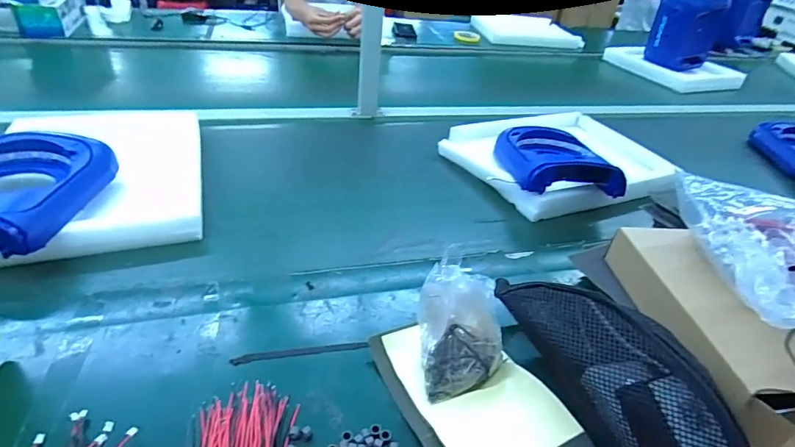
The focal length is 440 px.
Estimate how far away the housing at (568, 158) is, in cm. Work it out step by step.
Edge pixels: (499, 165), (622, 170)
True size: about 21.9 cm
Apparent size = sqrt((622 - 499)^2 + (170 - 165)^2) = 123 px
Distance from the camera = focal length * true size / apparent size = 440 * 21.9 / 123 = 78.3 cm
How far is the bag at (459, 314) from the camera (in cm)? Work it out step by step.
Edge pixels: (452, 245), (464, 393)
True size: about 15.1 cm
Apparent size = sqrt((464 - 452)^2 + (393 - 245)^2) = 148 px
Distance from the camera = focal length * true size / apparent size = 440 * 15.1 / 148 = 44.9 cm
